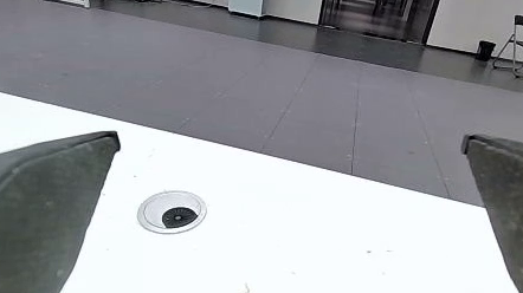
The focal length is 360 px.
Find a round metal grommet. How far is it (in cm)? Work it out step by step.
Pixel: (167, 212)
Opposite edges: (139, 212), (205, 212)
Span in pixels = 205 − 139 = 66 px
Actual span ≈ 5.6 cm
Distance from the camera = focal length × actual span / span in pixels = 360 × 5.6 / 66 = 30.5 cm
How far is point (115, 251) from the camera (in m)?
0.272
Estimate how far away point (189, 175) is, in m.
0.378
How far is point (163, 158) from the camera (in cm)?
39.9
